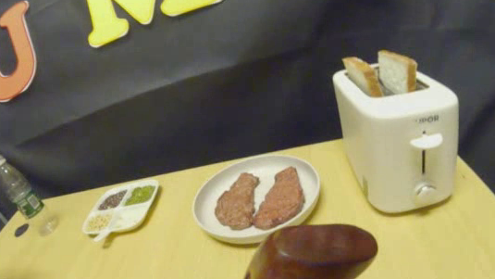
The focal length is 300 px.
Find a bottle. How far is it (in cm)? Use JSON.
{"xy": [16, 185], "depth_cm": 49.1}
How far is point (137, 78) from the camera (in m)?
0.63
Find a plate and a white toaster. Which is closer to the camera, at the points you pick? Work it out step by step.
Plate: at (263, 165), depth ≈ 52.7 cm
White toaster: at (398, 125), depth ≈ 28.1 cm
Depths: 28.1 < 52.7
Closer: white toaster
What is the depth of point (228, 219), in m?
0.43
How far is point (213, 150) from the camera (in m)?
0.74
